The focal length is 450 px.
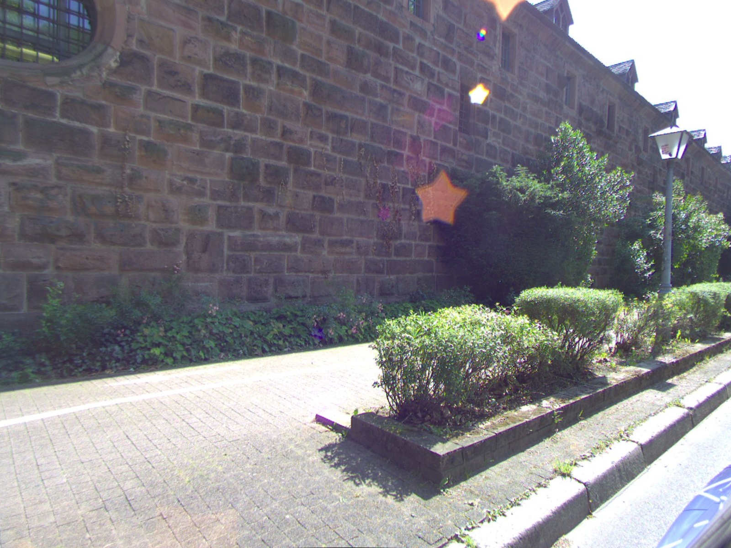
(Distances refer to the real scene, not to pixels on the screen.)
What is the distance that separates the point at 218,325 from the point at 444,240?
6.86 m

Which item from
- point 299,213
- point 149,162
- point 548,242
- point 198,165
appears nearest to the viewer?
point 149,162

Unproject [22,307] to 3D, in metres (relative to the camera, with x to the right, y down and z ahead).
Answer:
(-4.37, 0.41, 5.62)

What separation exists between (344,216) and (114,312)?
15.4 ft

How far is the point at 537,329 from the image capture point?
17.2 feet

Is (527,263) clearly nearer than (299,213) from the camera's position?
No

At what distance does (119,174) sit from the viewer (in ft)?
20.7

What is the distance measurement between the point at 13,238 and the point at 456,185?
907cm

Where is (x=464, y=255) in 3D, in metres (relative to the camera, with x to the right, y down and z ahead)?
(2.44, -0.43, 11.34)

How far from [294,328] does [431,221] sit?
215 inches

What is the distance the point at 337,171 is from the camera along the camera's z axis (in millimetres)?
9081

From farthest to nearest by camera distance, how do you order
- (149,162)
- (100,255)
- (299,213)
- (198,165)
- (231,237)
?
(299,213), (231,237), (198,165), (149,162), (100,255)

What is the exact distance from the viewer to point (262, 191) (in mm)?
7941

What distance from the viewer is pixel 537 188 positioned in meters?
10.4

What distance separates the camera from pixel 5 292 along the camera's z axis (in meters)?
5.46

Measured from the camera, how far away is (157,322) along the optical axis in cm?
608

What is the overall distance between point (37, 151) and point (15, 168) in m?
0.33

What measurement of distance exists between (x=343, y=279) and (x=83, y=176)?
4917mm

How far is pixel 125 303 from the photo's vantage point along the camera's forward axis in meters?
6.36

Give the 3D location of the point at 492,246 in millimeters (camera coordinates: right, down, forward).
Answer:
(3204, -675, 11624)

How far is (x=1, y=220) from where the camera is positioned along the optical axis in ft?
17.8

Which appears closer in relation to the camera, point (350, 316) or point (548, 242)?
point (350, 316)

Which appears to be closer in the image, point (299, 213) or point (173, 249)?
point (173, 249)
